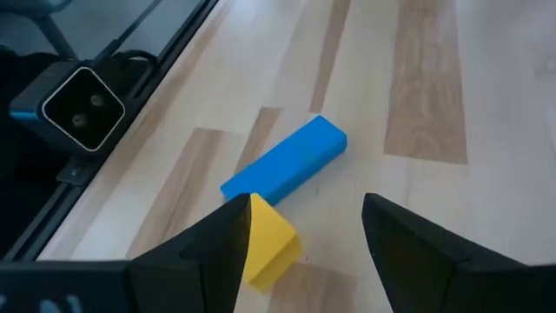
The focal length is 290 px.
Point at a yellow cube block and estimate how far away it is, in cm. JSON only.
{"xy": [274, 243], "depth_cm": 12.2}
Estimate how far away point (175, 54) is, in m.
0.255
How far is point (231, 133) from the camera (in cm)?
19.4
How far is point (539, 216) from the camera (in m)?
0.137
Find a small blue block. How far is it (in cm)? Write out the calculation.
Position in the image: (296, 159)
Edges: (273, 148), (299, 184)
Size in pixels = √((299 - 273)² + (184 - 148)²) = 44 px
Actual size ≈ 2.5 cm
Depth = focal length · actual size / size in pixels = 290 · 2.5 / 44 = 16.5 cm
